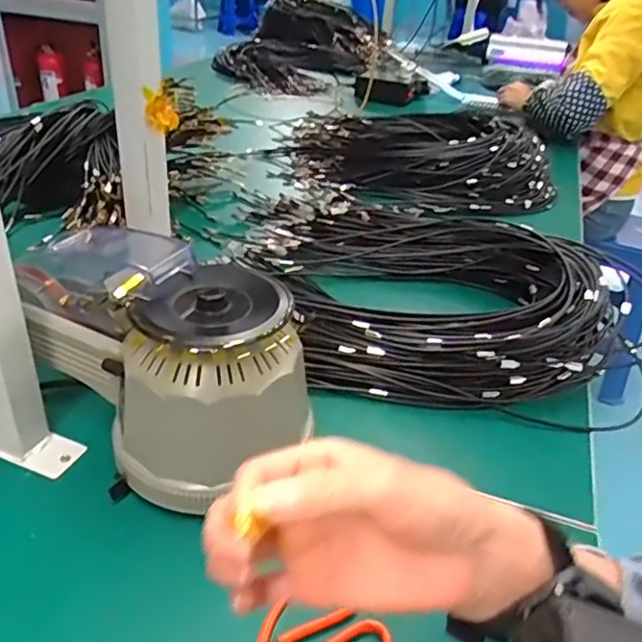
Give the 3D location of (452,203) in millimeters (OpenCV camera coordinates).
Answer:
(231, -208, 1053)

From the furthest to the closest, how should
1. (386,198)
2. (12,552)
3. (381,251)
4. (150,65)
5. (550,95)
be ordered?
(550,95), (386,198), (381,251), (150,65), (12,552)

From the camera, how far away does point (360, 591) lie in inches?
10.39

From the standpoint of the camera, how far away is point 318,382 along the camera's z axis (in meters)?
0.584

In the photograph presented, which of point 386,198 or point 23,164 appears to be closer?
point 23,164

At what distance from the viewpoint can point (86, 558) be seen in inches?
16.23

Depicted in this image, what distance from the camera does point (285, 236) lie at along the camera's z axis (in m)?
0.854

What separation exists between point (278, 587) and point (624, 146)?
1571mm

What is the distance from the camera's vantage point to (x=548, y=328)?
59.1cm

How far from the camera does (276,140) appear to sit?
132.7 cm

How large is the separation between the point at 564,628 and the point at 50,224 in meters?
0.846

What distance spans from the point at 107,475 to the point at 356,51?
1997mm

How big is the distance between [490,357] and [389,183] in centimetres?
56.5

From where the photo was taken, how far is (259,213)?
949 mm

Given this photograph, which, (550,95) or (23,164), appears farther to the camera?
(550,95)

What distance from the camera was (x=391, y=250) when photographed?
0.844 m

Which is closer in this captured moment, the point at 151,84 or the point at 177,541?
the point at 177,541

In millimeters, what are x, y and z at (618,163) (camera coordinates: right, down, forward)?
(764, -403, 1532)

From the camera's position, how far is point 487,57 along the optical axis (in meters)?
2.301

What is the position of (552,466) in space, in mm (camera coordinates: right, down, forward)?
(225, 142, 581)

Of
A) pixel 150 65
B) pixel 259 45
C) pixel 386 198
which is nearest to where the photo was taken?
pixel 150 65

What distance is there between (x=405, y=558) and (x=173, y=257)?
30.5 cm

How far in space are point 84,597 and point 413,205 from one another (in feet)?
2.675
